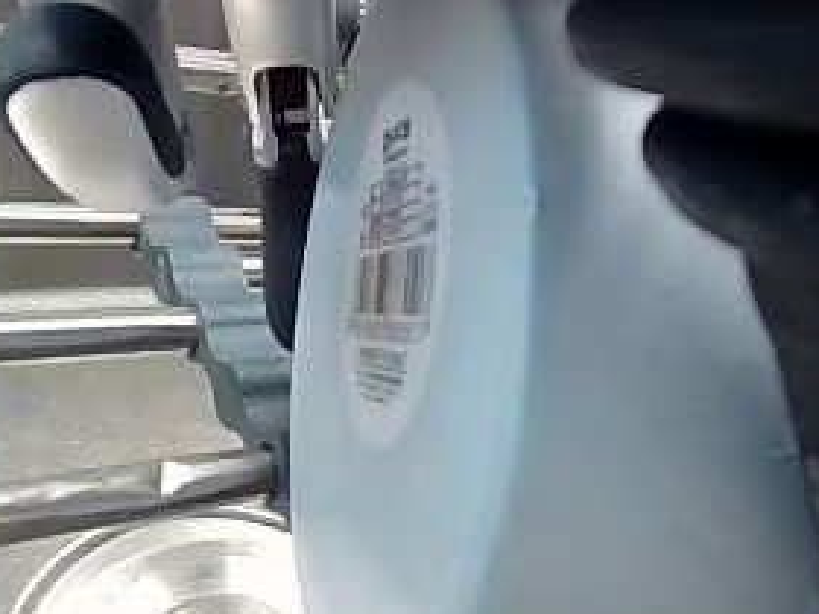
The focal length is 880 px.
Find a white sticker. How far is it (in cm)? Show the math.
Pixel: (393, 293)
Endpoints: (382, 445), (413, 81)
Size in the image = sqrt((413 - 382)^2 + (445 - 81)^2) = 365 px
Physical size ≈ 3.7 cm
Depth = focal length * physical size / size in the image = 880 * 3.7 / 365 = 8.9 cm
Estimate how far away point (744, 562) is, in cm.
7.4
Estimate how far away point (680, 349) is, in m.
0.07
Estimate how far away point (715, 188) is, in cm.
6.0
